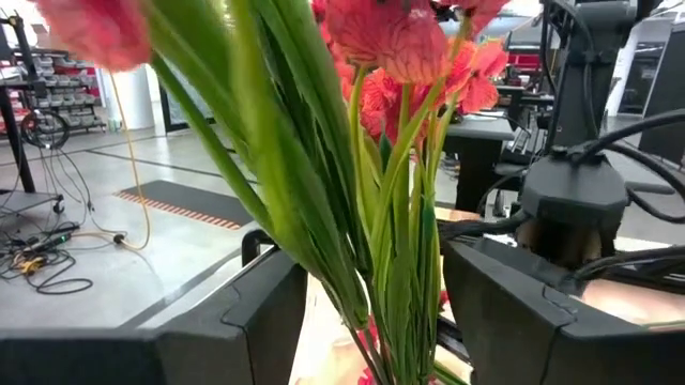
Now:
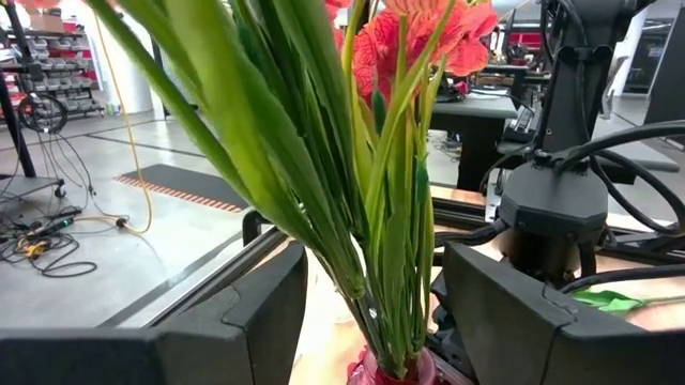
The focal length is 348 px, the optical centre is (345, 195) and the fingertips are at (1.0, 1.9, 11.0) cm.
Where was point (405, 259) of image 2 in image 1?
[411, 296]
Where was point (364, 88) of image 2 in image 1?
[373, 128]
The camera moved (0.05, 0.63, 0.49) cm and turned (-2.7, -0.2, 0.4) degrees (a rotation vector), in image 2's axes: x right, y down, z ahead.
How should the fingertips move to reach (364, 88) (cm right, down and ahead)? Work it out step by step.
Match in image 1: (373, 128)
Lens distortion: small
With the camera's turn undone = (373, 128) rotated by (2.7, 0.2, -0.4) degrees = (374, 111)
Shift in y = 111 - 88 = 23 px
Pixels from centre = 111 - 195 = -84 px
Depth = (focal length · move down - pixels from centre · move ahead) / shift = (348 · 0.63 - (-84) · 0.49) / 23 = (219.24 - (-41.16)) / 23 = 260.4 / 23 = 11.3 cm
Right of the camera = (x - centre x) · depth / focal length = (364 - 345) · 11.3 / 348 = 0.6 cm
Down from the camera = (y - centre y) · depth / focal length = (88 - 195) · 11.3 / 348 = -3.5 cm
From the fingertips = (right, down, depth) - fingertips = (0.6, -3.5, 11.3) - (1.0, 1.9, 11.0) = (-0.4, -5.4, 0.3) cm
Would the fingertips close on that exact spot? no
